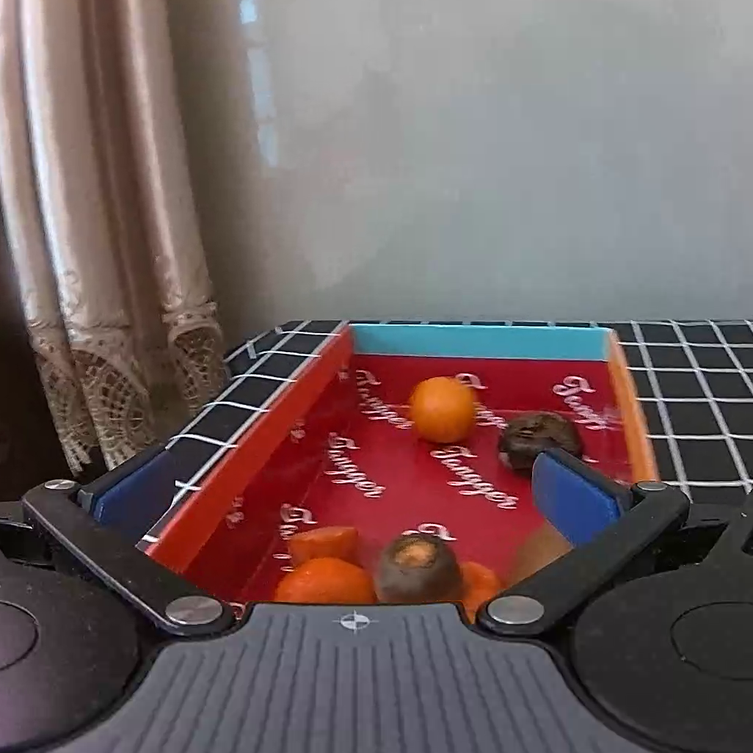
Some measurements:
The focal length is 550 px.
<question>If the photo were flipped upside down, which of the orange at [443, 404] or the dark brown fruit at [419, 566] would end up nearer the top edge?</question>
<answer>the dark brown fruit</answer>
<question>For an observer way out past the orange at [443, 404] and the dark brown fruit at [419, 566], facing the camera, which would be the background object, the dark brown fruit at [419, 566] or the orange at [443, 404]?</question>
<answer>the dark brown fruit</answer>
